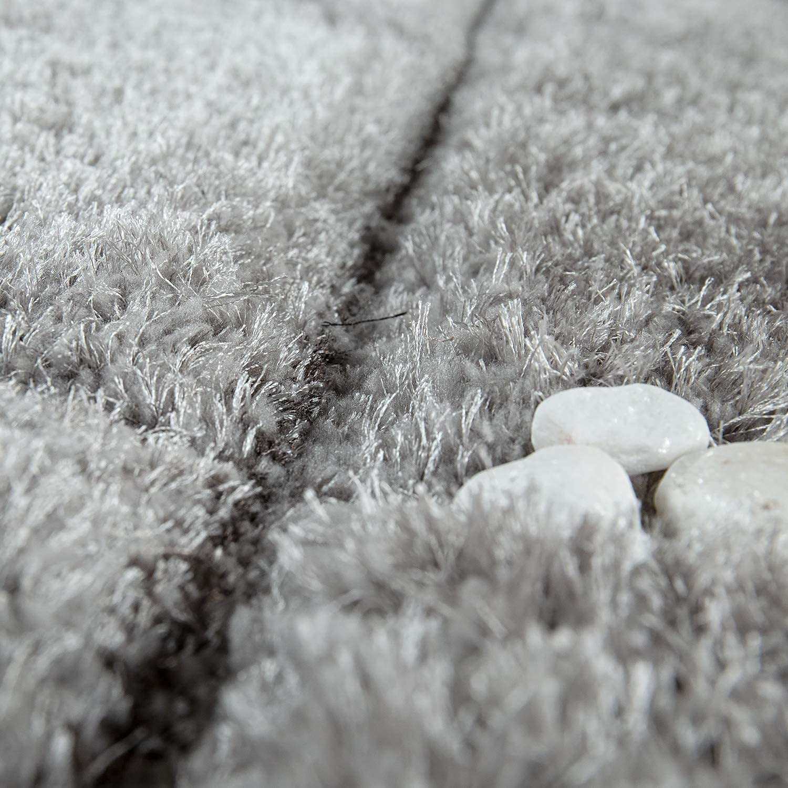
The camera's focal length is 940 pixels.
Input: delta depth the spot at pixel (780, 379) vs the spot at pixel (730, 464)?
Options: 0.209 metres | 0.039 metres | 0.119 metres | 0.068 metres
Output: 0.039 metres
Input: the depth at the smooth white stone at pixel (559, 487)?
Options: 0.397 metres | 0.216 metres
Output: 0.216 metres
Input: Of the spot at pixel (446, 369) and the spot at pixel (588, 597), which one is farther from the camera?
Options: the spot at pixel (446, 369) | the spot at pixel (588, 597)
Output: the spot at pixel (446, 369)
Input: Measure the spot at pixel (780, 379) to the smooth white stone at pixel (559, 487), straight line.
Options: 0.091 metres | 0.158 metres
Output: 0.091 metres
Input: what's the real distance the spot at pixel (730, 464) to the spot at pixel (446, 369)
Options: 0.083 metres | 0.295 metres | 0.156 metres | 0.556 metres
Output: 0.083 metres
